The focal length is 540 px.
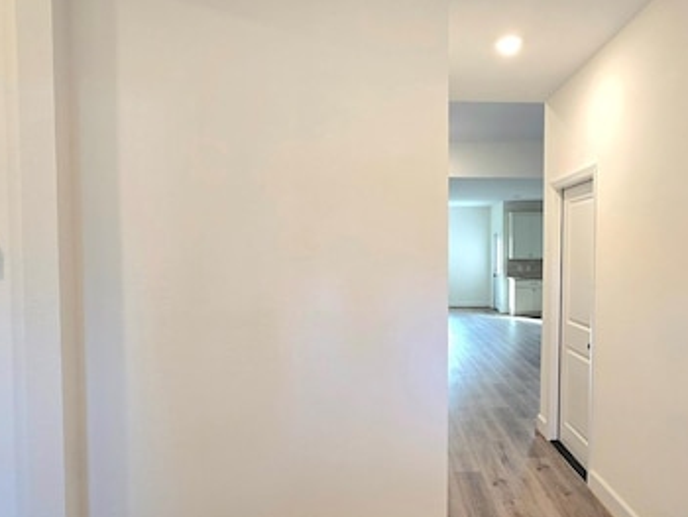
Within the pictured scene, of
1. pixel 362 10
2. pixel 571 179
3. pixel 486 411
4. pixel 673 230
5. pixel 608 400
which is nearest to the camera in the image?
pixel 362 10

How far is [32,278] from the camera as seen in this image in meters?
1.79

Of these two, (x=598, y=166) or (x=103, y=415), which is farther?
(x=598, y=166)

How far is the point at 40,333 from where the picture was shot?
1789 mm

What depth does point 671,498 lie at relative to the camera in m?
2.28

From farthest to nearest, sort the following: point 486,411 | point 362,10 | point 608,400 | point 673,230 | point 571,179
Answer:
point 486,411 → point 571,179 → point 608,400 → point 673,230 → point 362,10

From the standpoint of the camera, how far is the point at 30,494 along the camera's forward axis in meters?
1.80

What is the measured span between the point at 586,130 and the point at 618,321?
1.23 m

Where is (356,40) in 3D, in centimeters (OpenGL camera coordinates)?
(5, 71, -180)

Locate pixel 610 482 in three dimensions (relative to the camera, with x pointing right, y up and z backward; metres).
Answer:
(1.52, -1.27, -2.93)

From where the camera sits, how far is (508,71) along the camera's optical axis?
3438 millimetres

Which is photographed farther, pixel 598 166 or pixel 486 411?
pixel 486 411

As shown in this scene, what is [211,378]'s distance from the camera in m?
1.85

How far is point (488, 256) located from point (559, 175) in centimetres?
1019

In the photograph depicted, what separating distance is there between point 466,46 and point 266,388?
2.19 m

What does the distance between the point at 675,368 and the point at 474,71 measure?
6.92 feet

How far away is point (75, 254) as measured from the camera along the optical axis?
1866mm

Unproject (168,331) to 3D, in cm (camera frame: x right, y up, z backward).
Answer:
(-58, -25, -186)

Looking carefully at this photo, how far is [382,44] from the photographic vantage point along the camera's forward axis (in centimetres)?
179

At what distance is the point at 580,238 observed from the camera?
12.0ft

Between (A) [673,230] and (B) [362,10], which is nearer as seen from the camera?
(B) [362,10]

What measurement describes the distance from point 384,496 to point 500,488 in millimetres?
1757

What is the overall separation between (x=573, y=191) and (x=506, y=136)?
284cm
